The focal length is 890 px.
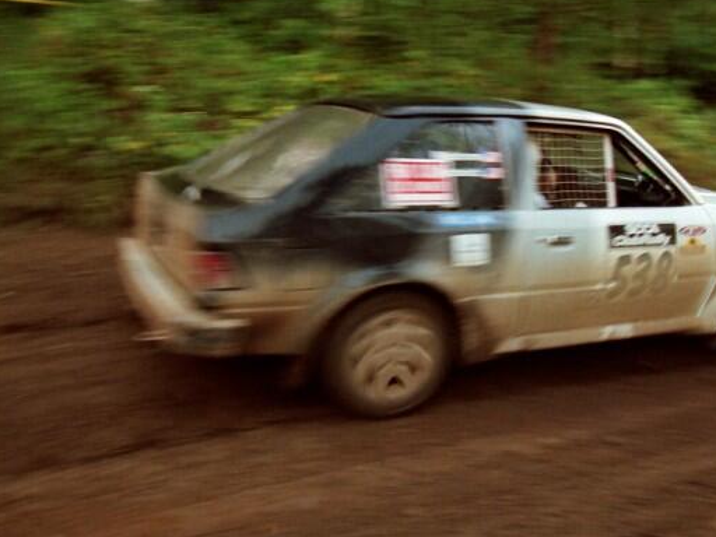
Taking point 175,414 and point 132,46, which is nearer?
point 175,414

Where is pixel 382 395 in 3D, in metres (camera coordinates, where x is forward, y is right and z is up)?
(4.57, 0.13, -0.65)

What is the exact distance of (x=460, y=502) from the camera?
3.86 metres

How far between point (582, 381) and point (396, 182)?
178cm

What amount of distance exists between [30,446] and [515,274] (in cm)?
249

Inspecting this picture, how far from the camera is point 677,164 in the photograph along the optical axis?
9825 mm

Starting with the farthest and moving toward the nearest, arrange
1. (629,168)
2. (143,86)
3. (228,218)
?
(143,86), (629,168), (228,218)

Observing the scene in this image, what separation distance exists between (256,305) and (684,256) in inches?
102

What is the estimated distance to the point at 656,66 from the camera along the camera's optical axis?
36.6 feet

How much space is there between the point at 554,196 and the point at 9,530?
10.0 feet

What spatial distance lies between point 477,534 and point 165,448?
1.54m

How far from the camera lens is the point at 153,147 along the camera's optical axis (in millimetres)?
8070

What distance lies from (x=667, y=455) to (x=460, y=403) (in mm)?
1137

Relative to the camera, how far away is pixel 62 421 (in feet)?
14.6

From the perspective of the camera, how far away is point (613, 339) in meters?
5.08

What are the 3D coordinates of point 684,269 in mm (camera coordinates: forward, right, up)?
(5154, 1944, -6)

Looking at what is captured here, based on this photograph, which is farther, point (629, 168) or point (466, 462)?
point (629, 168)

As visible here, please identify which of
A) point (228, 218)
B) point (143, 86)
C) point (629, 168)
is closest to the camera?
point (228, 218)

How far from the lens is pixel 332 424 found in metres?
4.56

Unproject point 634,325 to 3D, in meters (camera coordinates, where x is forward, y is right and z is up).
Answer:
(5.12, 1.62, -0.33)

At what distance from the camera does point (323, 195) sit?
430 cm

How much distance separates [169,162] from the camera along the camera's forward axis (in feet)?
26.5

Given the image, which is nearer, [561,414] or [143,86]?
[561,414]
